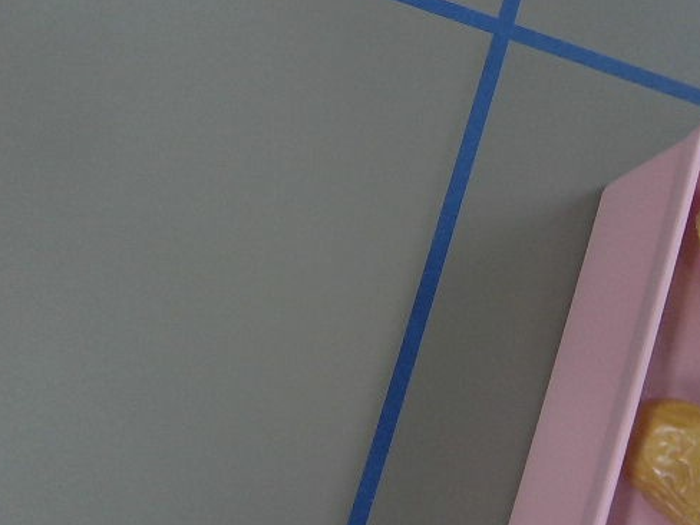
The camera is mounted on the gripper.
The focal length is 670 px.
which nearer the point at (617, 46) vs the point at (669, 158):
the point at (669, 158)
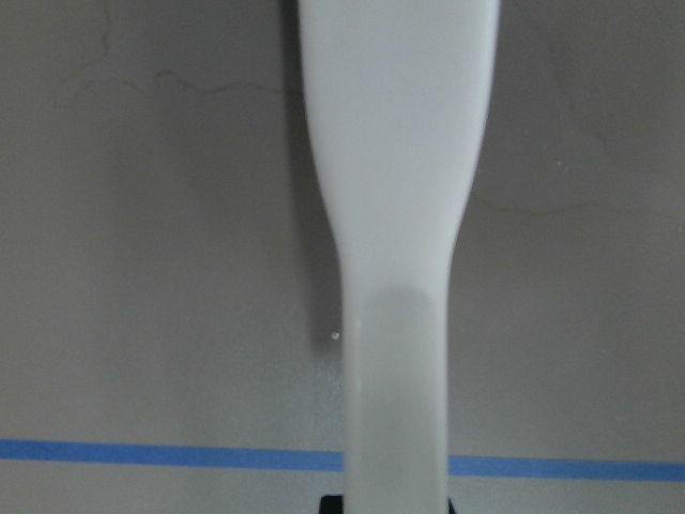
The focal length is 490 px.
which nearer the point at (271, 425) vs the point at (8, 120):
the point at (8, 120)
